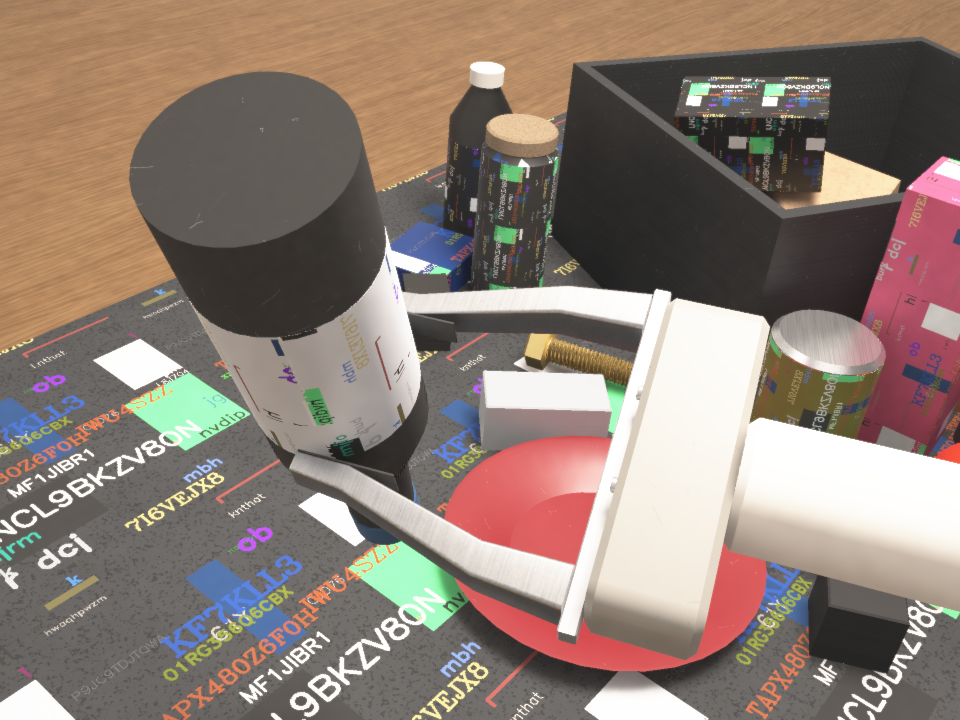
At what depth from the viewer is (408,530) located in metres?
0.32

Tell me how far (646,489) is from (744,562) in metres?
0.35

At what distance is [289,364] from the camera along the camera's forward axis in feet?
0.97

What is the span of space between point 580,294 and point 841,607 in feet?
1.03

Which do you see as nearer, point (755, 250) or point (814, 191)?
point (755, 250)

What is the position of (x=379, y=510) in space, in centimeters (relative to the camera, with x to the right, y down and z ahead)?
(-3.2, 4.8, 32.8)

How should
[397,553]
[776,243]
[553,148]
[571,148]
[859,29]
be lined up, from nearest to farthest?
[397,553]
[776,243]
[553,148]
[571,148]
[859,29]

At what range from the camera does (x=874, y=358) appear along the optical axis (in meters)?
0.66

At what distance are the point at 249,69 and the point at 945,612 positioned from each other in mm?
2947

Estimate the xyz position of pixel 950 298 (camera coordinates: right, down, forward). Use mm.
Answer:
(305, -40, 671)

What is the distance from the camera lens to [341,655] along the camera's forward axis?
0.58 m

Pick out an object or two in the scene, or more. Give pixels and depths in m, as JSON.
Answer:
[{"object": "bolt", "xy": [574, 358], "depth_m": 0.799}]

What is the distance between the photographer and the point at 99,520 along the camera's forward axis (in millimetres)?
647

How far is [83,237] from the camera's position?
7.516 ft

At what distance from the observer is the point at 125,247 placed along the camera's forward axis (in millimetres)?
2270

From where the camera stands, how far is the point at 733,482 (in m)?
0.32

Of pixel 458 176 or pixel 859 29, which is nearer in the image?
pixel 458 176

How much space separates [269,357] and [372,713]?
0.32 metres
